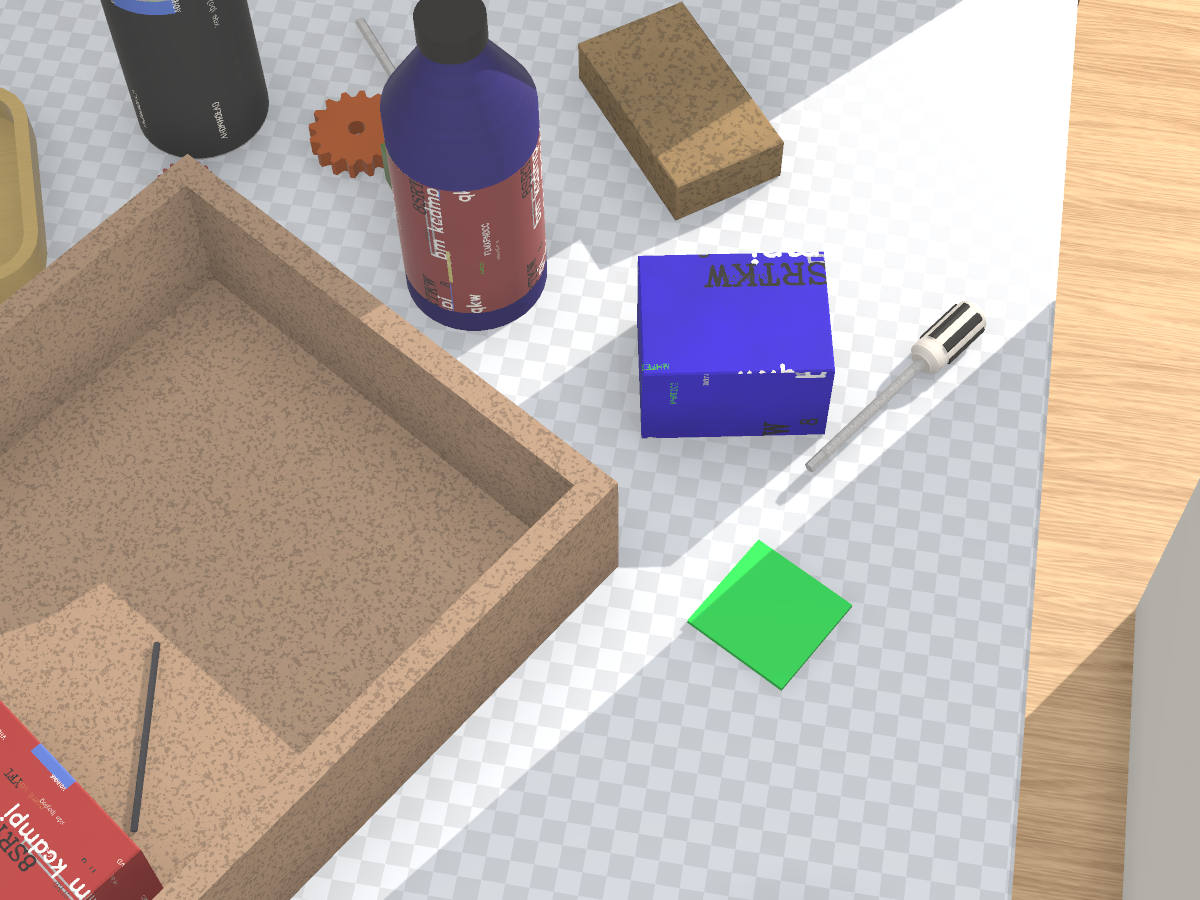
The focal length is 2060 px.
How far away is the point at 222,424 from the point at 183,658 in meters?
0.118

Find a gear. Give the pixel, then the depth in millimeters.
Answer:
(349, 134), 1022 millimeters

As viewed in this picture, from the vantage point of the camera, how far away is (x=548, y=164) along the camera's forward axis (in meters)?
1.025

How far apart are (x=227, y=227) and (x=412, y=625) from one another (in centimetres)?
19.8

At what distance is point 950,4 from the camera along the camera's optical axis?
1075mm

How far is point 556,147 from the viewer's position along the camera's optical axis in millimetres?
1030

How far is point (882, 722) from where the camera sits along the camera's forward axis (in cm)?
87.2

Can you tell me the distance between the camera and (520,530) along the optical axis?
3.008 ft

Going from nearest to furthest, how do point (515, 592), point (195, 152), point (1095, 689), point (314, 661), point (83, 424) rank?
1. point (515, 592)
2. point (314, 661)
3. point (83, 424)
4. point (195, 152)
5. point (1095, 689)

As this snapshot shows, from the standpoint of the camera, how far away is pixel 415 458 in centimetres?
93.6

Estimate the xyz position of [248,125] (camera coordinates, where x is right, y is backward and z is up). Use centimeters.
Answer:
(-17.4, -102.0, 16.1)

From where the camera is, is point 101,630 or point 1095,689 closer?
point 101,630

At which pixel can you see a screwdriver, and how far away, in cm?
[925,359], 94.7 cm

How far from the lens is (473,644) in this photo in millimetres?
826

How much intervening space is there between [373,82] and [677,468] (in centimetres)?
27.3

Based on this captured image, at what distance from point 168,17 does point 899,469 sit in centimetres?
39.0

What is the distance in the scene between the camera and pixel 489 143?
0.865m

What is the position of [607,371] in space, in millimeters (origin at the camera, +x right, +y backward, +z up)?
(4, -962, 37)

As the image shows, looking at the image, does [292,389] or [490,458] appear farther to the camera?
[292,389]
